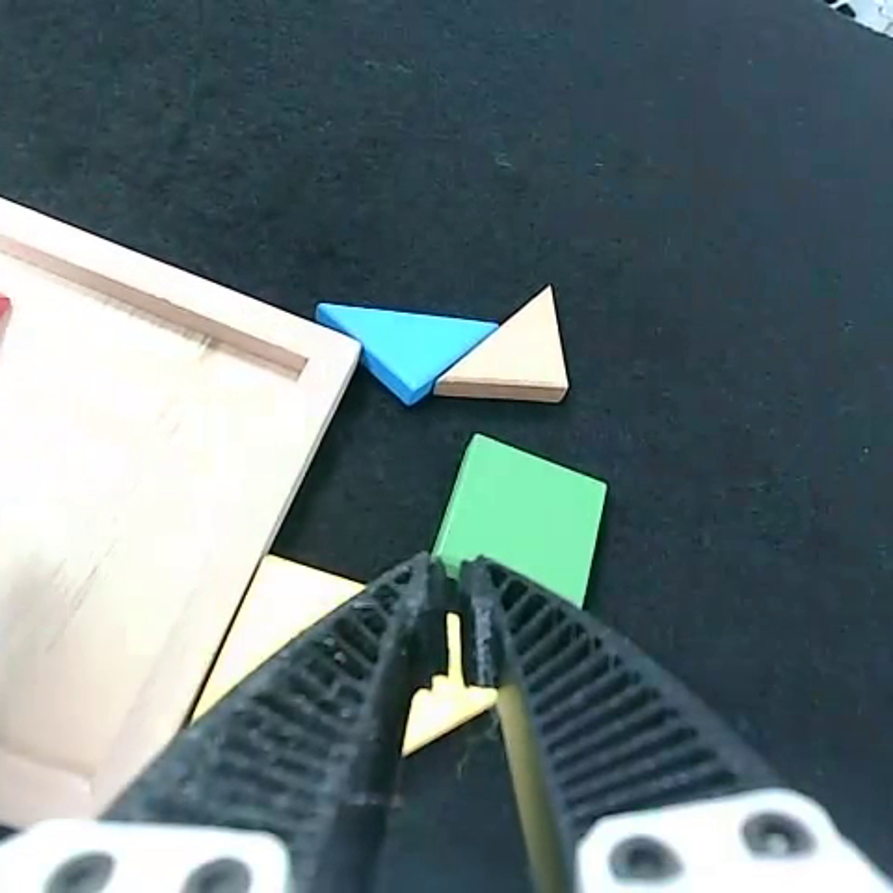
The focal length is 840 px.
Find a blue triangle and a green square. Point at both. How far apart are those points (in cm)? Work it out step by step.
Blue triangle: pixel (406, 341), depth ≈ 20.4 cm
Green square: pixel (523, 519), depth ≈ 18.8 cm
Gap in the image plane ≈ 5.0 cm
Depth gap = 20.4 - 18.8 = 1.6 cm
Straight-line distance = √(gap in the image plane² + depth gap²) = √(5.0² + 1.6²) = 5.2 cm
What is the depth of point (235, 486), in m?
0.18
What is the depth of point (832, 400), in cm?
24.4
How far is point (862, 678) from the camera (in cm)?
20.4
